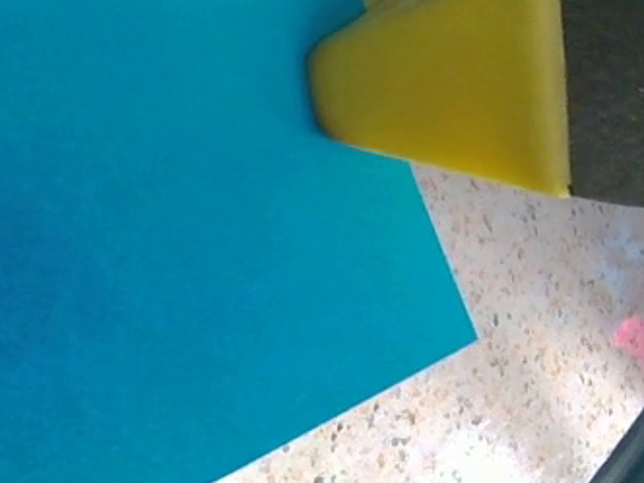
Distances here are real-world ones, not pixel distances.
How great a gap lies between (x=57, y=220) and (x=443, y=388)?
0.13 meters

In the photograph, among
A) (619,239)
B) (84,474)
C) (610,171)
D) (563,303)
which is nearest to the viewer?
(610,171)

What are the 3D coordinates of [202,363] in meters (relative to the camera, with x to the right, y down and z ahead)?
(-0.021, 0.021, 0.132)

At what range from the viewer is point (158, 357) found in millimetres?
129

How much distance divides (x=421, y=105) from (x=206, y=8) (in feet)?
0.12

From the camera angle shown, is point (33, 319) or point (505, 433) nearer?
point (33, 319)

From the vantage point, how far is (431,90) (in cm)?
10.8

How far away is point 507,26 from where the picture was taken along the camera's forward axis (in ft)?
0.33

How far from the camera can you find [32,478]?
126mm

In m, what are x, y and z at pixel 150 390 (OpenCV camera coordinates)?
(-0.030, 0.026, 0.130)

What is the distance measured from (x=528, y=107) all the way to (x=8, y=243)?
0.08m

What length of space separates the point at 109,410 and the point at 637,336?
0.791 ft

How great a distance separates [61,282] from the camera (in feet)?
0.40

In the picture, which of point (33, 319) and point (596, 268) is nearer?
point (33, 319)

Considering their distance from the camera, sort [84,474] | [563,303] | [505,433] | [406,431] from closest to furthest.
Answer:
[84,474] < [406,431] < [505,433] < [563,303]

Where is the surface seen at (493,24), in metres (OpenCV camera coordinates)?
(0.023, -0.029, 0.100)

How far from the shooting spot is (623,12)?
0.331 feet

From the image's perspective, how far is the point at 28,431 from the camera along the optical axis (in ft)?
0.41

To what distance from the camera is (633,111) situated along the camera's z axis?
0.11m

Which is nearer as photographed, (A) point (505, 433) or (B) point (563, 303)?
(A) point (505, 433)

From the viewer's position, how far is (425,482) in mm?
211
